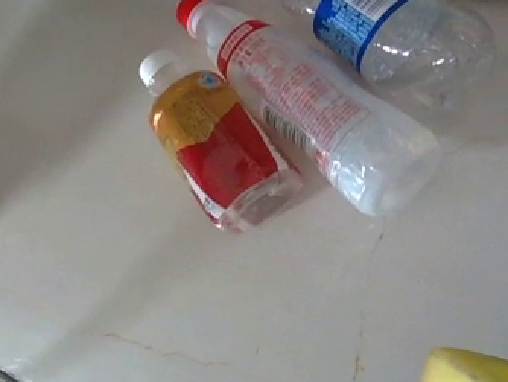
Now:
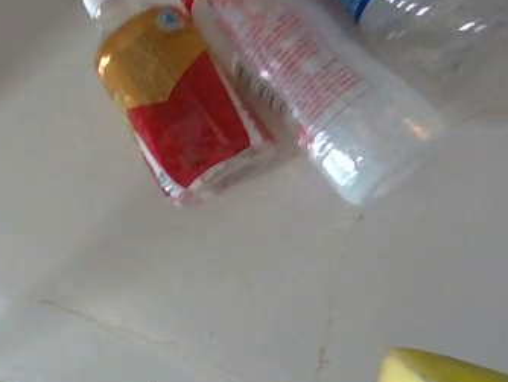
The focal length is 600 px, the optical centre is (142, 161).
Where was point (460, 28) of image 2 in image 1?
[435, 63]
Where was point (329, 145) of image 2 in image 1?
[340, 163]
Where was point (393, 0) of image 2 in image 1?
[383, 47]
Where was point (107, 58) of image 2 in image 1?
[159, 113]
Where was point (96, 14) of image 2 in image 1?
[150, 82]
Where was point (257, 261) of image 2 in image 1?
[293, 282]
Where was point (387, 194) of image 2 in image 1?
[401, 214]
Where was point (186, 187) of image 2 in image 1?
[226, 209]
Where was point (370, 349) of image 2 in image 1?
[399, 354]
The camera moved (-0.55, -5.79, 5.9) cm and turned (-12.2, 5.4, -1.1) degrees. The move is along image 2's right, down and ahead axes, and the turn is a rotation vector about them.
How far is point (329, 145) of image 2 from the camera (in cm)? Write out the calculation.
Match in image 1: (340, 163)
Lens distortion: small
Without the rotation = (340, 163) rotated by (12.2, -5.4, 1.1) degrees = (283, 38)
Disparity in y = 38 − 145 = -107 px
Pixels from centre = 38 − 161 = -123 px
Depth = (focal length × move down − pixels from centre × move ahead) ÷ disparity = (600 × (-5.79) − (-123) × 5.9) ÷ (-107) = (-3474 − (-725.7)) ÷ (-107) = -2748.3 ÷ (-107) = 25.7 cm
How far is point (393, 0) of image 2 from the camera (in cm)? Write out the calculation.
Match in image 1: (383, 47)
Lens distortion: small
Without the rotation = (383, 47) rotated by (12.2, -5.4, 1.1) degrees = (336, -82)
Disparity in y = -82 − 0 = -82 px
Pixels from centre = -82 − 161 = -243 px
Depth = (focal length × move down − pixels from centre × move ahead) ÷ disparity = (600 × (-5.79) − (-243) × 5.9) ÷ (-82) = (-3474 − (-1433.7)) ÷ (-82) = -2040.3 ÷ (-82) = 24.9 cm
